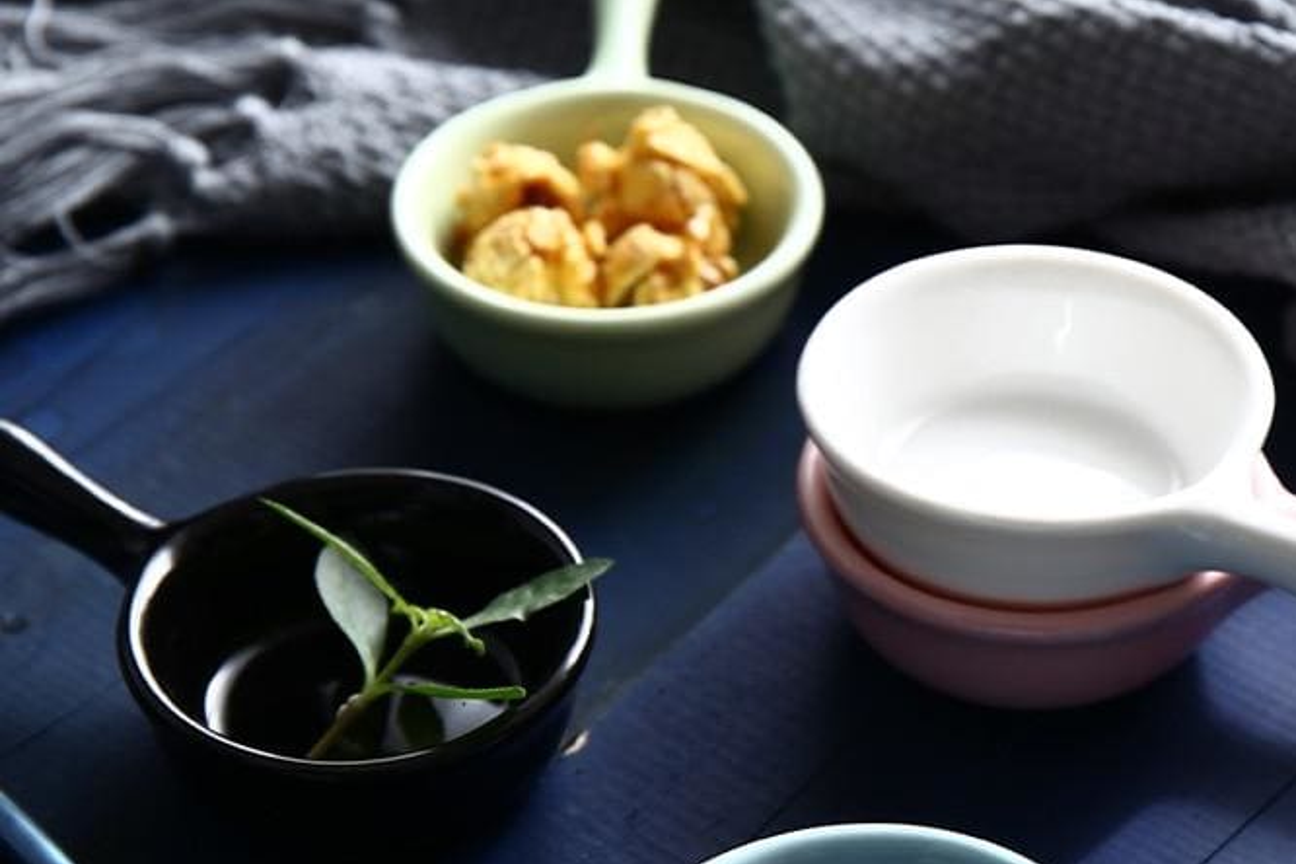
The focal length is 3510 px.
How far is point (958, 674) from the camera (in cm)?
54.6
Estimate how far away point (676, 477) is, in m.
0.600
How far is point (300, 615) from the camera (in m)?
0.553
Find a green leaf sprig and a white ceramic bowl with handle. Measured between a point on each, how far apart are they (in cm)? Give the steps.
Green leaf sprig: pixel (425, 623), depth ~ 52.2 cm
White ceramic bowl with handle: pixel (1067, 436), depth ~ 57.4 cm
Offset across the image ~ 10.5 cm
Depth offset = 57.4 - 52.2 = 5.2 cm
Total distance = sqrt(offset across the image**2 + depth offset**2) = sqrt(10.5**2 + 5.2**2) = 11.7 cm
